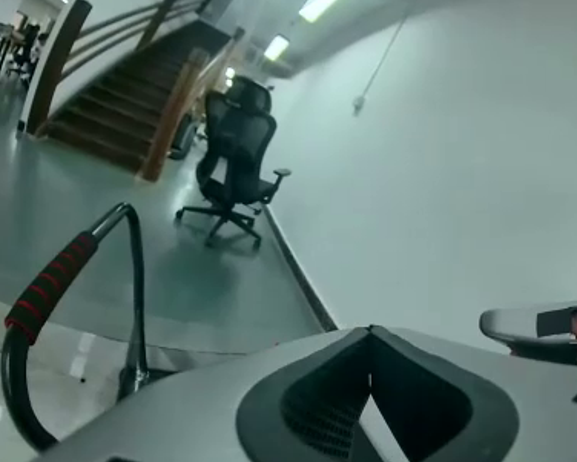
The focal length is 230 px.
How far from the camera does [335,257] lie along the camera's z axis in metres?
1.285

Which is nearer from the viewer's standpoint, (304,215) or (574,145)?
(574,145)

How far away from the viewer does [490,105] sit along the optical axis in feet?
1.896

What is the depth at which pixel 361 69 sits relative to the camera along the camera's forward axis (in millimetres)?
1588

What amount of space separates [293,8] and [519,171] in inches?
131.52

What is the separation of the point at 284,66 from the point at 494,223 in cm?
488.4

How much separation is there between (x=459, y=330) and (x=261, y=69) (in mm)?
6197

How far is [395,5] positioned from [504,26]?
1.441 m

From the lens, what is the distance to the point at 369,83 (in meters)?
1.427

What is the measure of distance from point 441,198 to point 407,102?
0.648 metres

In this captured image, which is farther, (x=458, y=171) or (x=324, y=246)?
(x=324, y=246)

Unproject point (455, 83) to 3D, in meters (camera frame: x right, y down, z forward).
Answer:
(0.710, -0.680, 0.745)

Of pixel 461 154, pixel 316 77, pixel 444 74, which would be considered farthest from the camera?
pixel 316 77

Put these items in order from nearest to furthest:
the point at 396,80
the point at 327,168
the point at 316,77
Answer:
the point at 396,80
the point at 327,168
the point at 316,77

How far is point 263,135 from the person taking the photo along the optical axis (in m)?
1.293

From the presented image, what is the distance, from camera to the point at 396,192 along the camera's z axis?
3.169 ft

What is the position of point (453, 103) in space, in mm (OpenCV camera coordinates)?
(681, -563, 744)

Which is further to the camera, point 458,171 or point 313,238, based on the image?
point 313,238

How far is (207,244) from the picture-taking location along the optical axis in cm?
159.7

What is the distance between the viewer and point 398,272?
2.812 ft

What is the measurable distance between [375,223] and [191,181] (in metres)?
2.241

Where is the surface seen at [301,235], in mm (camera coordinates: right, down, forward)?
(93, 34, 1724)

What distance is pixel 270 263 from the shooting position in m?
1.699
